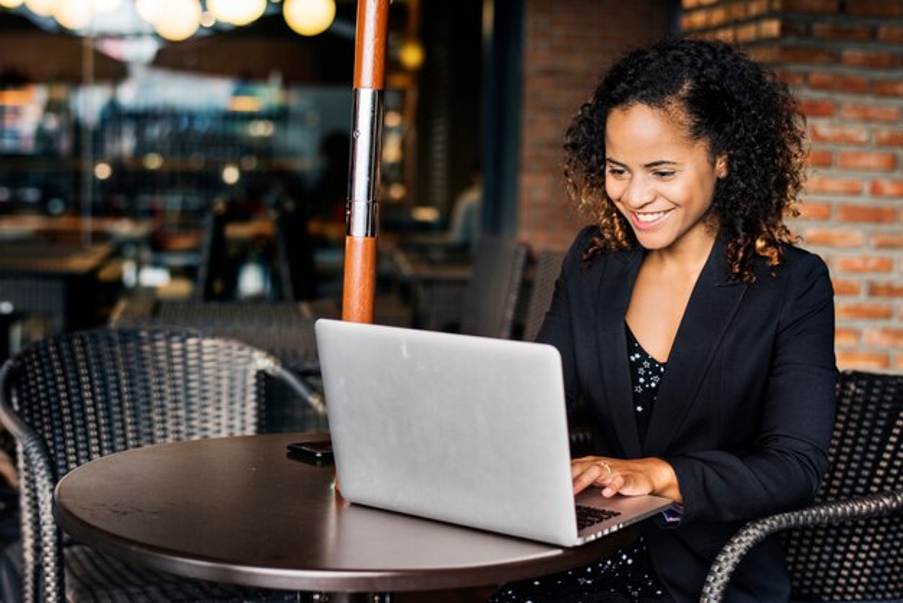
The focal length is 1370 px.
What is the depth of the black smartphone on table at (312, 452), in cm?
240.8
